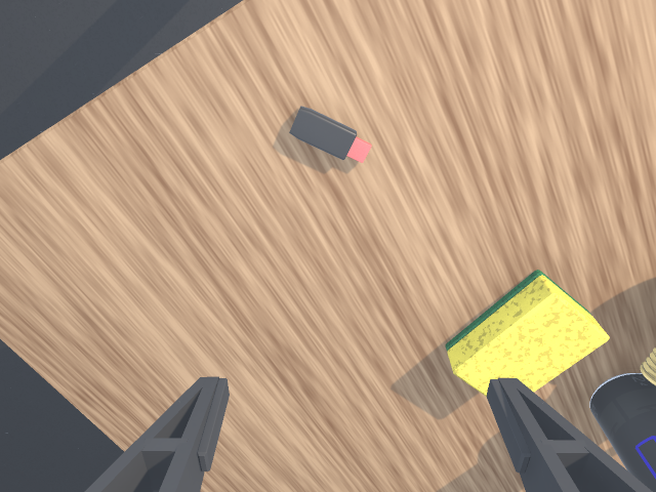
> Give the depth of the surface at (612, 311) relative to the camera. In m, please. Just the number.
0.31
> Does the sponge seen at (525, 336) fall at a range of less than 0.1 m from the camera?
no
> Let me know the depth of the plug seen at (328, 135). In m, please. Just the number.
0.25
> How far does the surface at (404, 162) lie from the point of view of this shot? In m, please. Just the number.
0.26
> Please tell me whether the surface at (386, 210) or the surface at (418, 478) is farther from the camera.
surface at (418, 478)
